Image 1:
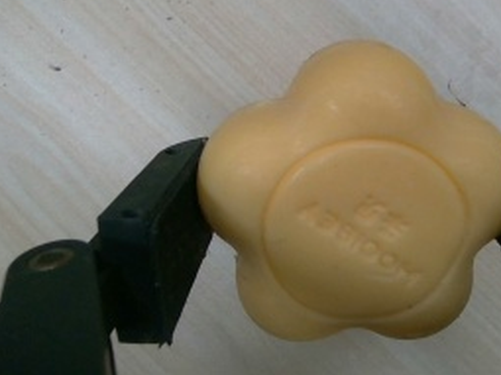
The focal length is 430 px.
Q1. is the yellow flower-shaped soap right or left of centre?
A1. right

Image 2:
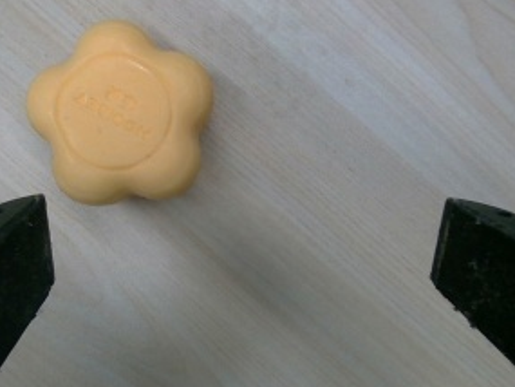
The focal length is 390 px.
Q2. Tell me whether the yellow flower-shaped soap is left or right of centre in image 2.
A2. left

